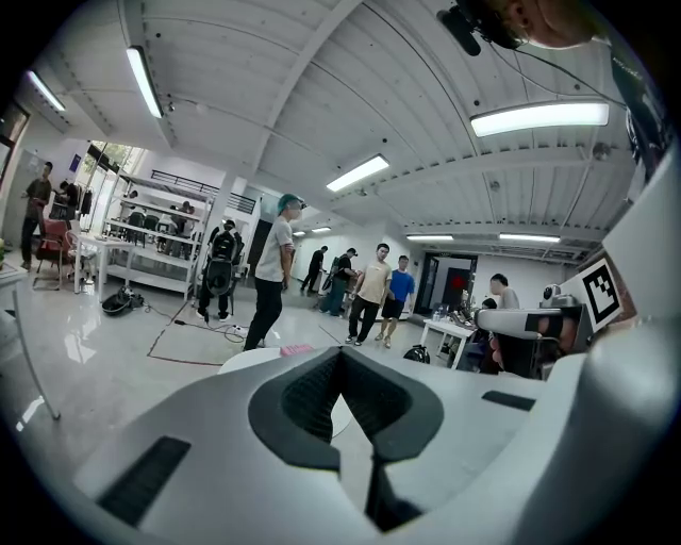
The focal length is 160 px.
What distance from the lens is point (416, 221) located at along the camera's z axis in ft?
12.618

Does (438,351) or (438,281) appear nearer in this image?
(438,351)

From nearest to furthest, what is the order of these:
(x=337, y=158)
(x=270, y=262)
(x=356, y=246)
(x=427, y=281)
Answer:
(x=270, y=262)
(x=337, y=158)
(x=356, y=246)
(x=427, y=281)

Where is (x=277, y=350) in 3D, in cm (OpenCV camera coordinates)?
(-28.6, 38.3, 68.2)

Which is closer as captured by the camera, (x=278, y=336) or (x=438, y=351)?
(x=278, y=336)

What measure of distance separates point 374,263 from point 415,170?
5.201 feet

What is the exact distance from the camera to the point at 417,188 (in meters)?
2.510

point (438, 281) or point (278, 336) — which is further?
point (438, 281)

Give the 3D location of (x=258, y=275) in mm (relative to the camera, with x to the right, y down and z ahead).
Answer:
(-715, 47, 1346)

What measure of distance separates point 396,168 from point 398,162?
154mm

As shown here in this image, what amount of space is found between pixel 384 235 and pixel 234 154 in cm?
390.2

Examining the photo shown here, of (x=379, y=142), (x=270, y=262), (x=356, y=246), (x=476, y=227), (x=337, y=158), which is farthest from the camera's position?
(x=356, y=246)

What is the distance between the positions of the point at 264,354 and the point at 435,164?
9.087 feet

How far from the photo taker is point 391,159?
198.5 cm

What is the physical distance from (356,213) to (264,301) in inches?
143.69

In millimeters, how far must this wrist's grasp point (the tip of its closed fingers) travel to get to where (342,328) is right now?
3234

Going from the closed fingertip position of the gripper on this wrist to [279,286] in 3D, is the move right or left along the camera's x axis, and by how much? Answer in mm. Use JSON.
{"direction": "left", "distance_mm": 539}

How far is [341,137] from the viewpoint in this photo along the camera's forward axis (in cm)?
181.0

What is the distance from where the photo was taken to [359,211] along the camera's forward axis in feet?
13.515

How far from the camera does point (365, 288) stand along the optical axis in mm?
2434

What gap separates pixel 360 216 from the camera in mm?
4446

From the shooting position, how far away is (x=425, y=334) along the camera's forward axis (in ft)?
6.107

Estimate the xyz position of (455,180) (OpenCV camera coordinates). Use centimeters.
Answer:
(181.8, -138.1, 194.3)

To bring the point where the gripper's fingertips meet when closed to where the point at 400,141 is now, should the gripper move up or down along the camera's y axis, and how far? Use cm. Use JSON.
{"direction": "up", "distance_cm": 167.1}

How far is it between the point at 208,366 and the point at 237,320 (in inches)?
45.53

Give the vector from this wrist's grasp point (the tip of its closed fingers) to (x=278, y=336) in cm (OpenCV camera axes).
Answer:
(-85.5, 90.2, 199.2)

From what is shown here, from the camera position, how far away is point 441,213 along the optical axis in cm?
304.0
